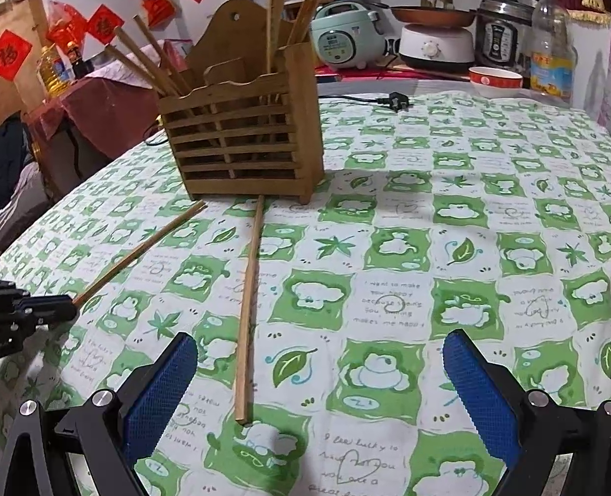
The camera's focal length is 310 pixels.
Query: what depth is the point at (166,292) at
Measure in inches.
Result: It's 8.3 in away.
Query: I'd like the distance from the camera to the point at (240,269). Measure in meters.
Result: Estimated at 0.217 m.
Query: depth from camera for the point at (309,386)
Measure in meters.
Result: It's about 0.141 m away.
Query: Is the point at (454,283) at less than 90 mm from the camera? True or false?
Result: False.
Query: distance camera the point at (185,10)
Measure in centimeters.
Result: Close to 186.3 cm.
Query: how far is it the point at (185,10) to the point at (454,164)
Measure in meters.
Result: Roughly 2.781 m.
